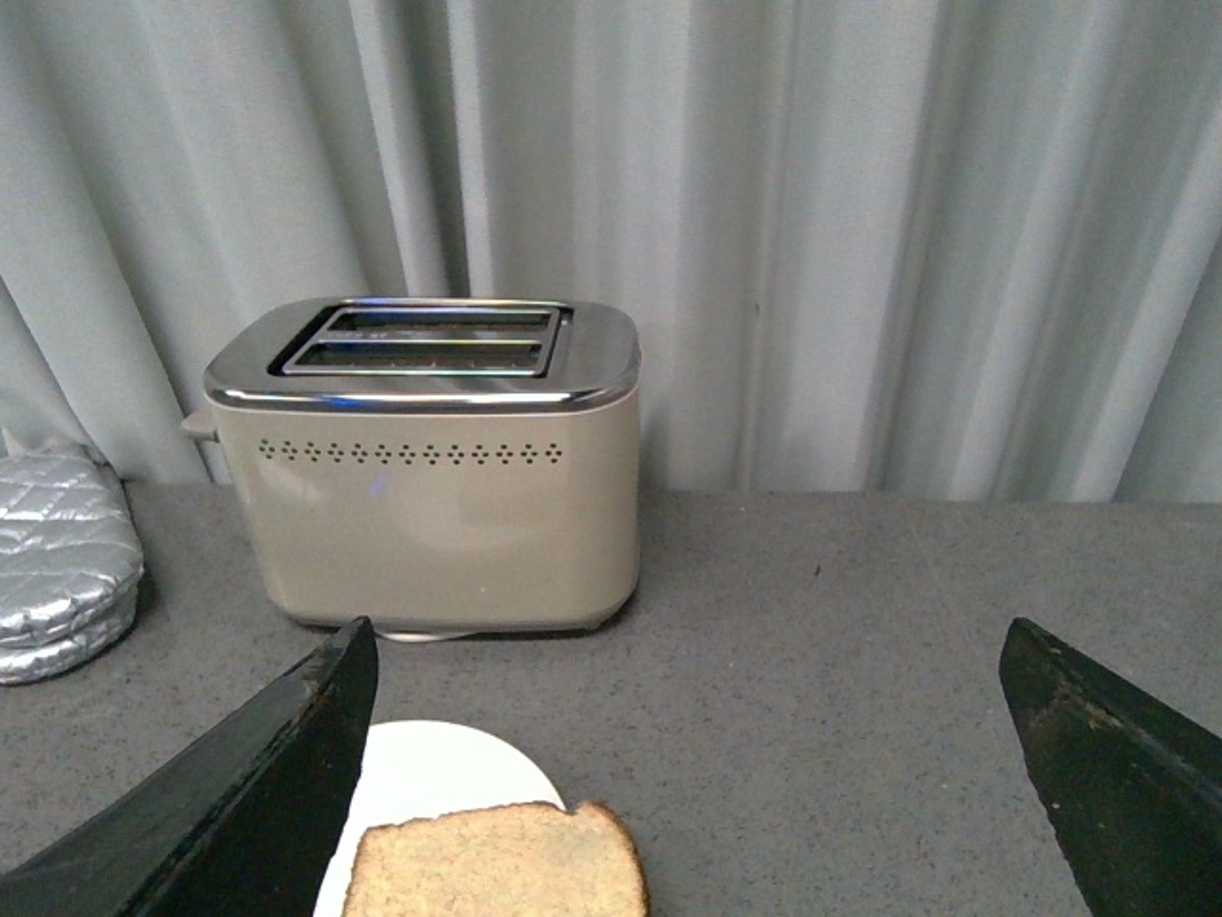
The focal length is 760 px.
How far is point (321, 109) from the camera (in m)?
0.532
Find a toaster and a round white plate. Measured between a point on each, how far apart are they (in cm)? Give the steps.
Toaster: at (434, 453), depth ≈ 41.5 cm
Round white plate: at (426, 768), depth ≈ 40.7 cm
Offset in the image plane ≈ 17.0 cm
Depth offset = 41.5 - 40.7 = 0.8 cm
Straight-line distance = √(offset in the image plane² + depth offset²) = √(17.0² + 0.8²) = 17.0 cm
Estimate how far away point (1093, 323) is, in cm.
59.3
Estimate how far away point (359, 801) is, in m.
0.397
